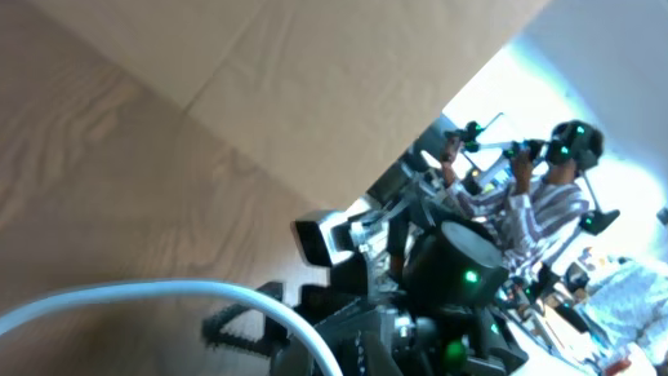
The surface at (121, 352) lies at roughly 38.9 cm from the camera.
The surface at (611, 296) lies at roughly 227.8 cm from the camera.
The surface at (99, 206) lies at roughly 50.6 cm from the camera.
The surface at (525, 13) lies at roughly 81.3 cm from the camera.
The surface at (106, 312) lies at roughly 40.8 cm from the camera.
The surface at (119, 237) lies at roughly 49.0 cm from the camera.
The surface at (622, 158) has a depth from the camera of 386.9 cm.
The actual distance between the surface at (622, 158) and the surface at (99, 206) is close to 450.4 cm.
